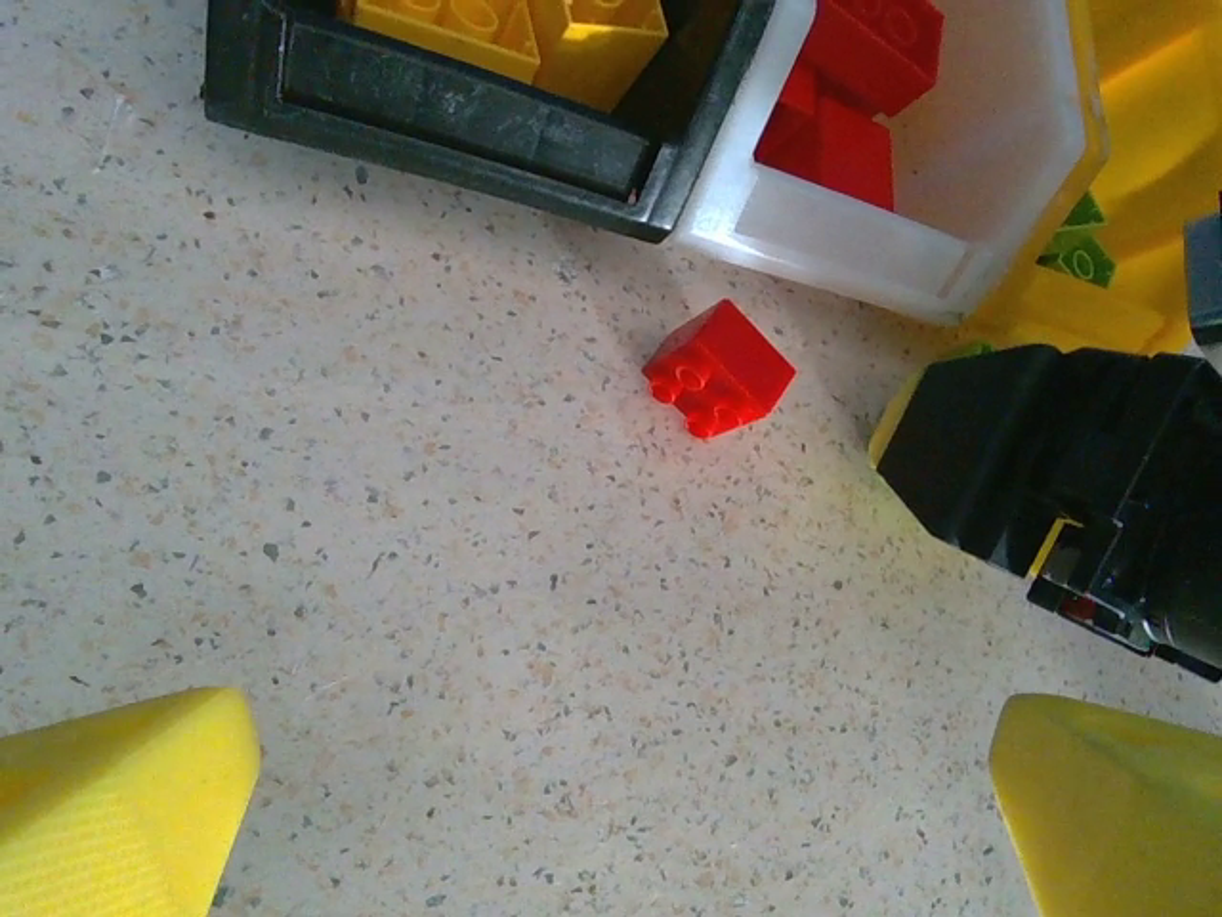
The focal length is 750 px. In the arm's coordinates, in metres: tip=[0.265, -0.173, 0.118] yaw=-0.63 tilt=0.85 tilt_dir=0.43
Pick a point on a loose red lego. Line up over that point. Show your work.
Loose red lego: at (716, 369)
Going straight down, the gripper lands at: (415, 687)
Error right in the image ≈ 0.072 m
Error up in the image ≈ 0.087 m
Image right, in the arm's axes = (cos(yaw), sin(yaw)) = (cos(-0.63), sin(-0.63)) = (0.808, -0.589)
Image up, in the arm's axes = (-sin(yaw), cos(yaw)) = (0.589, 0.808)
Move = error right * image right + error up * image up = 0.072 * (0.808, -0.589) + 0.087 * (0.589, 0.808) = (0.109, 0.028) m
Target = tip + move = (0.265, -0.173) + (0.109, 0.028) = (0.374, -0.145) m
Length of the move = sqrt(0.109^2 + 0.028^2) = 0.113 m
Lined up before the move (within 0.02 m)? 0.113 >= 0.02, so no
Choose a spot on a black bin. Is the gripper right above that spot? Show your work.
Black bin: at (440, 134)
Going straight down, the gripper lands at: (415, 687)
Error right in the image ≈ -0.012 m (measured parallel to the ground, though from here the point appears right of the landing spot)
Error up in the image ≈ 0.131 m
Image right, in the arm's axes = (cos(yaw), sin(yaw)) = (cos(-0.63), sin(-0.63)) = (0.808, -0.589)
Image up, in the arm's axes = (-sin(yaw), cos(yaw)) = (0.589, 0.808)
Move = error right * image right + error up * image up = -0.012 * (0.808, -0.589) + 0.131 * (0.589, 0.808) = (0.067, 0.113) m
Target = tip + move = (0.265, -0.173) + (0.067, 0.113) = (0.332, -0.060) m
Length of the move = sqrt(0.067^2 + 0.113^2) = 0.131 m
Lined up (within 0.02 m)? 0.131 >= 0.02, so no
